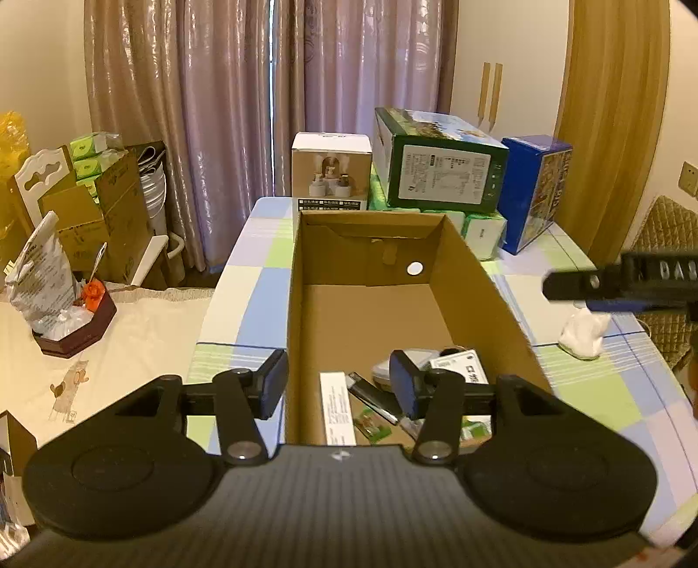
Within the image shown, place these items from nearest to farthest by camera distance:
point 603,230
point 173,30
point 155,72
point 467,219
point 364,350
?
point 364,350 → point 467,219 → point 603,230 → point 173,30 → point 155,72

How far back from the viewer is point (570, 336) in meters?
0.406

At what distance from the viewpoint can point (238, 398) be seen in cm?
8.1

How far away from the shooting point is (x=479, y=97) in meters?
1.020

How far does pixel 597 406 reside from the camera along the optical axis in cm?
32.5

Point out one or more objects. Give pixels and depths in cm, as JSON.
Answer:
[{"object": "white strip box", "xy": [336, 406], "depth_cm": 30.6}, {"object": "checked table", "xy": [258, 297], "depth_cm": 48.9}, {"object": "white wad", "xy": [583, 331], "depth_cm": 39.5}]

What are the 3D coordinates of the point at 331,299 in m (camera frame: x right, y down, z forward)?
(-0.014, 0.034, 0.492)

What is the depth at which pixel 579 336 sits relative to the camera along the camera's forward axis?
39.8 cm

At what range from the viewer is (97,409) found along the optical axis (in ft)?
1.816

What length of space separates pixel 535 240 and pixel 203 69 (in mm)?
1480

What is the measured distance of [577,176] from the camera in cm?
72.2

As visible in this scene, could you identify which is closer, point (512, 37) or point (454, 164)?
point (454, 164)

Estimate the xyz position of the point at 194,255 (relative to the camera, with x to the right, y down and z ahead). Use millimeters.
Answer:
(-814, -122, 1687)

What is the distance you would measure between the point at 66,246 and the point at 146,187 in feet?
1.618

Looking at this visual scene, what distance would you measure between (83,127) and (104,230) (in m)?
1.008

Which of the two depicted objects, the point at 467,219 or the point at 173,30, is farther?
the point at 173,30

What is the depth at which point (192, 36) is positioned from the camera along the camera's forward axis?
3.473 feet

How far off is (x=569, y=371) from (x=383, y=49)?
1419 mm
